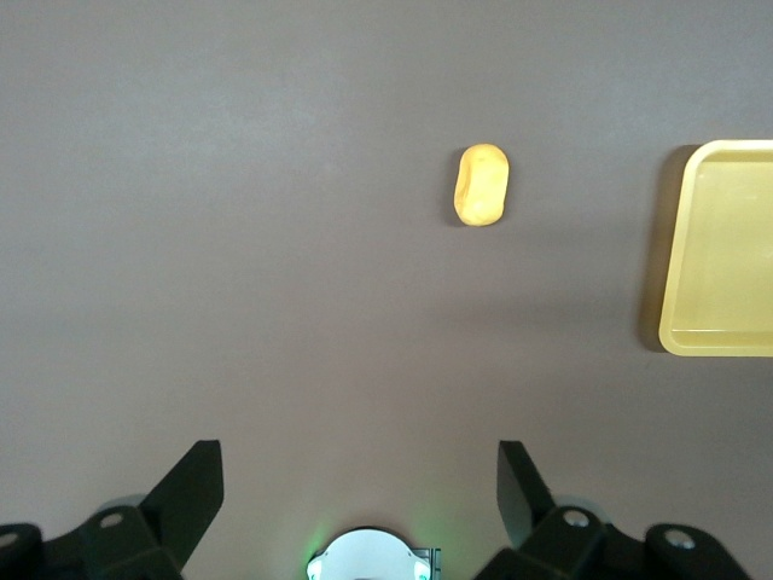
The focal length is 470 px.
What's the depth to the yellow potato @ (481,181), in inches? 20.6 in.
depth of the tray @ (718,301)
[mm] 587 mm.
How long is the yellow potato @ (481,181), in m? 0.090 m.
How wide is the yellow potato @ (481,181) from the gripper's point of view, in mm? 55 mm.
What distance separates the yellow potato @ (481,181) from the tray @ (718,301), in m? 0.347 m.
